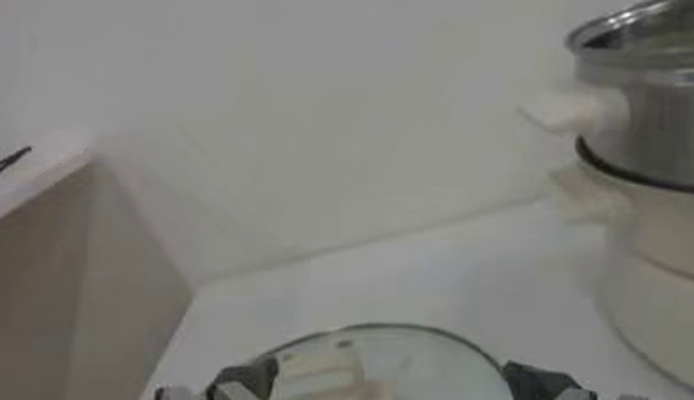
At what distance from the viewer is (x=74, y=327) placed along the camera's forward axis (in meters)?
0.777

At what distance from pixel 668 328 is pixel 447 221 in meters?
0.367

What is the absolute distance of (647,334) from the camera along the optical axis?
0.367m

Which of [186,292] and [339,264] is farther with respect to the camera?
[186,292]

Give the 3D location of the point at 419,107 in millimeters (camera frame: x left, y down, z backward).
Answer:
(-84, -104, -663)

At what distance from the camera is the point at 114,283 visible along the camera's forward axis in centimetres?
75.5

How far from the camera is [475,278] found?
1.841 ft

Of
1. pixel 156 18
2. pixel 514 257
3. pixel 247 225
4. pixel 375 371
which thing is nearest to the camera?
pixel 375 371

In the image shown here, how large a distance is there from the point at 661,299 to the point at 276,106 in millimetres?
460

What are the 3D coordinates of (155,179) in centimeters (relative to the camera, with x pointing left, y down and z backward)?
(23.1, -2.3, -70.7)

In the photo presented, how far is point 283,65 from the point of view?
25.86 inches

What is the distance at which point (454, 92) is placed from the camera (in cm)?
65.5

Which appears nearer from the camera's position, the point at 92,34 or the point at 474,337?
the point at 474,337

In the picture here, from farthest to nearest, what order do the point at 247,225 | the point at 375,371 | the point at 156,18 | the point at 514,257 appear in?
1. the point at 247,225
2. the point at 156,18
3. the point at 514,257
4. the point at 375,371

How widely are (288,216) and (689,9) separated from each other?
1.532 ft

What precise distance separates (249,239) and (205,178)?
0.092 metres

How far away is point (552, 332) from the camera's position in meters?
0.450

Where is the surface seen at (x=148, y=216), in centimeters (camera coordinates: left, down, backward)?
(24.6, 2.2, -72.4)

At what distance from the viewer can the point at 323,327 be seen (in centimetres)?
55.8

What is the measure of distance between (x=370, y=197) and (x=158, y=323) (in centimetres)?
33.4

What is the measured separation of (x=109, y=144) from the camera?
696 mm

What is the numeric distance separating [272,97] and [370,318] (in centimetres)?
28.1

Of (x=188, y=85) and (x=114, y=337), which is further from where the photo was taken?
(x=114, y=337)
